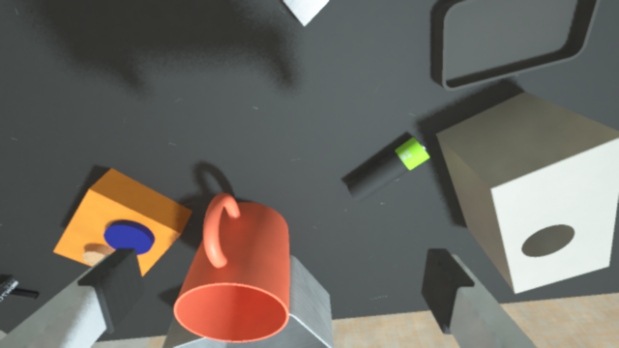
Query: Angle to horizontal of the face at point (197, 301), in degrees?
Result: 89
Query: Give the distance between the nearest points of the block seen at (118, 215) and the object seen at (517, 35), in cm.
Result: 24.4
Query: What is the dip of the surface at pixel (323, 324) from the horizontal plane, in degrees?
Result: 90
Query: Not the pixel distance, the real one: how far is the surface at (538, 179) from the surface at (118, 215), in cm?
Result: 30.4
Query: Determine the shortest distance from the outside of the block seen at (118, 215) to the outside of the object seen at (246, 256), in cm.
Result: 1.9
